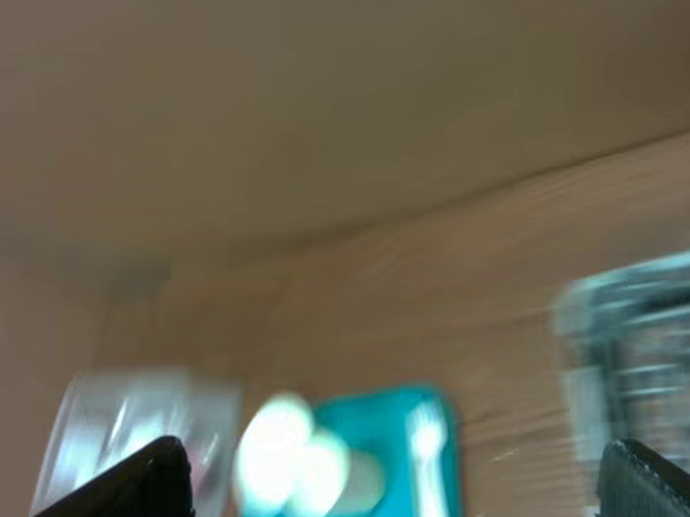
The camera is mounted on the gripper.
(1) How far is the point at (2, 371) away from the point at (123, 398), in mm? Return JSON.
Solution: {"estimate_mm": 202}
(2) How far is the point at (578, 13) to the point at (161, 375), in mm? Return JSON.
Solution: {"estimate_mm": 822}
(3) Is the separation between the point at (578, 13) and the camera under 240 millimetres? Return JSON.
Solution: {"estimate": false}
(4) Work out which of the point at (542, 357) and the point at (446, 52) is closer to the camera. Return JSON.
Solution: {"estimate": "point at (446, 52)"}
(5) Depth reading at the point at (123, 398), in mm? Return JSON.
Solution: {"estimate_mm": 990}
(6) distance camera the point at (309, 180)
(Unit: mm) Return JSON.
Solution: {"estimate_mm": 663}
